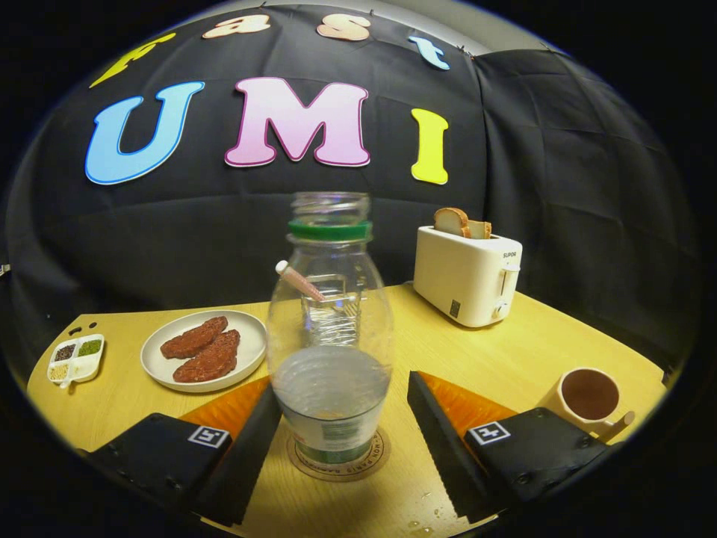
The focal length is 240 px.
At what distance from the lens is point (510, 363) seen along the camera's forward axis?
0.890ft

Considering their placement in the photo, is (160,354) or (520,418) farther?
(160,354)

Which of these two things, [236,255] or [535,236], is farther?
[535,236]

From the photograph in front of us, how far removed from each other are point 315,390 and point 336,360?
0.065 ft

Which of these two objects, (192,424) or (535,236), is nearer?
(192,424)

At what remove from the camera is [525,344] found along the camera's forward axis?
31.3 centimetres

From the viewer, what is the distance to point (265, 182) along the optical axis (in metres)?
0.460

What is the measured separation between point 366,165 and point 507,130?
0.785 metres

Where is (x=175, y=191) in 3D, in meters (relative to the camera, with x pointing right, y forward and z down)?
(-0.370, 0.372, -0.187)

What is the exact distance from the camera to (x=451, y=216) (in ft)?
1.300

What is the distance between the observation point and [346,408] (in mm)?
93

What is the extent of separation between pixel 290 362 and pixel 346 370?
24 millimetres

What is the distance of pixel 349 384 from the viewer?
3.65 inches

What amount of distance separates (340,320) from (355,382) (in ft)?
0.111

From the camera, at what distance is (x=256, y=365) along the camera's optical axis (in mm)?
265

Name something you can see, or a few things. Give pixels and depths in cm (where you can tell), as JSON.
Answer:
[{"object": "round brown coaster", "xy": [340, 474]}, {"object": "pale wooden table", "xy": [523, 344], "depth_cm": 31.3}]

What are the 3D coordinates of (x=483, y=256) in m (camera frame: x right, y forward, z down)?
(0.186, 0.330, -0.023)

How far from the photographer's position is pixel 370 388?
9.6 centimetres
